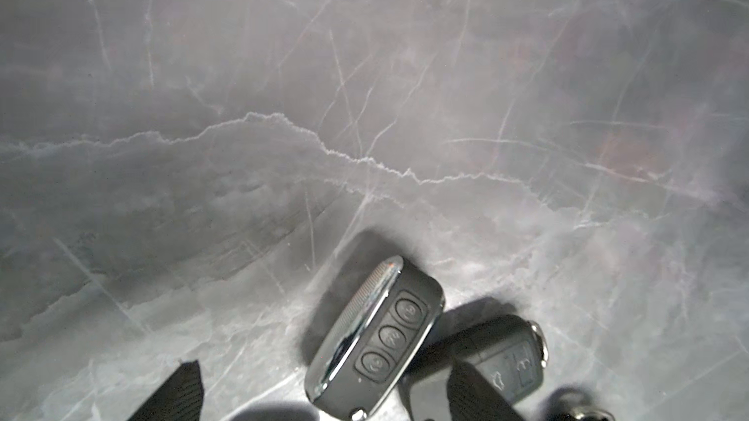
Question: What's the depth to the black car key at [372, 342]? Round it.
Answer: ~5 inches

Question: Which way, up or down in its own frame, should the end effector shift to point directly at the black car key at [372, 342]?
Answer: Down

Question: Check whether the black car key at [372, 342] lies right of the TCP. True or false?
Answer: True

